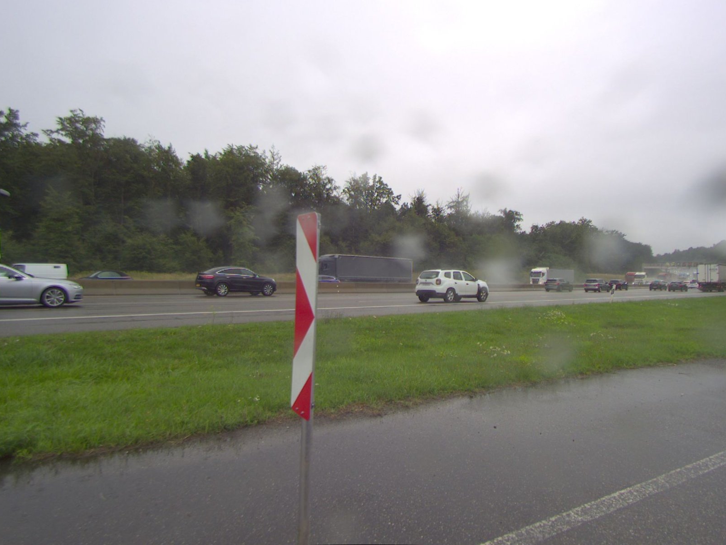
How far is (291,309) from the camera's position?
227 centimetres

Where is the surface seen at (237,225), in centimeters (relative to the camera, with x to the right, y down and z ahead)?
(-2146, -769, 7719)

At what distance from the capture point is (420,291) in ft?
67.2

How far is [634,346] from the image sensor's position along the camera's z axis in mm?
8449

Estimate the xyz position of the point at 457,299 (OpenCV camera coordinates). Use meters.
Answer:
(4.51, 1.22, 21.35)

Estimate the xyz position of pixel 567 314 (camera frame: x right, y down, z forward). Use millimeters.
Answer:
(7036, 1406, 15242)

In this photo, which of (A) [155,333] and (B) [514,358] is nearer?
(B) [514,358]

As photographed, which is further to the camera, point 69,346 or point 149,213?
point 149,213

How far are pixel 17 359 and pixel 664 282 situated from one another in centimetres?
7554

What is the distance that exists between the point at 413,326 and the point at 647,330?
18.1 feet

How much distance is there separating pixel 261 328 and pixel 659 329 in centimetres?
907

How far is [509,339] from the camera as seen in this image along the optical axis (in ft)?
34.3

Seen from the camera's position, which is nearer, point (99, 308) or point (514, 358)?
point (514, 358)

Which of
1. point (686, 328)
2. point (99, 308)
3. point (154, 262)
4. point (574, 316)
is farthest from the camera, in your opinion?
point (154, 262)

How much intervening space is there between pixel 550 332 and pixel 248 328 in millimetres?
7247

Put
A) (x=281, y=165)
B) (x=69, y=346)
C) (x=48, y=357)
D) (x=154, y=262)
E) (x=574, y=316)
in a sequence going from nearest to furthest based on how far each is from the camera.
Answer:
(x=281, y=165)
(x=48, y=357)
(x=69, y=346)
(x=574, y=316)
(x=154, y=262)

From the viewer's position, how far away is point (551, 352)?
805 cm

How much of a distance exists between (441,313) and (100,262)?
66827 millimetres

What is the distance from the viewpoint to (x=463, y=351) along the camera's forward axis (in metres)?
8.66

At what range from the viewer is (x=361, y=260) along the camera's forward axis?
187 feet

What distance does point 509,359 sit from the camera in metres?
7.16

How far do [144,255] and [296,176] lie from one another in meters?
71.4

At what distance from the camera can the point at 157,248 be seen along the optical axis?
67558mm
